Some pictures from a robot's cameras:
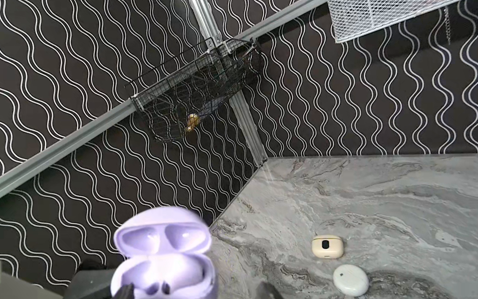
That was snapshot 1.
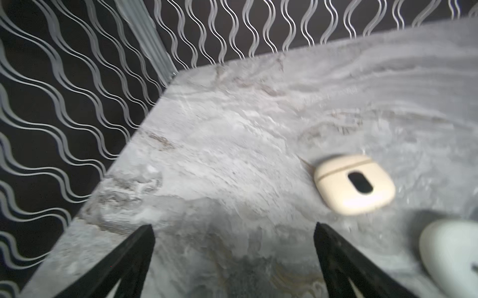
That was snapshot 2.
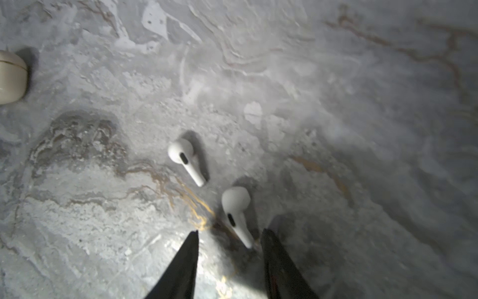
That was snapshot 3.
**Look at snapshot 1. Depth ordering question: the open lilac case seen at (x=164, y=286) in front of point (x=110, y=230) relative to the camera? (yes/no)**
yes

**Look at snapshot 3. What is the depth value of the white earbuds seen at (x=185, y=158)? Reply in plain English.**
Maybe 0.101 meters.

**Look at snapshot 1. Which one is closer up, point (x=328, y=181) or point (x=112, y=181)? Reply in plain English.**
That would be point (x=112, y=181).

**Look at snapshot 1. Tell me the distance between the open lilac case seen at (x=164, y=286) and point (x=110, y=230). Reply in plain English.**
About 0.524 meters, straight-line.

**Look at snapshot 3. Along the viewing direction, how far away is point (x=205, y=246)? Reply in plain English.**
Point (x=205, y=246) sits about 0.108 meters away.

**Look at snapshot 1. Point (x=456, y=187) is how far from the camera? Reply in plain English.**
About 0.524 meters.

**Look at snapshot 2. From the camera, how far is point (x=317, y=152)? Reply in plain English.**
I'd say 0.185 meters.

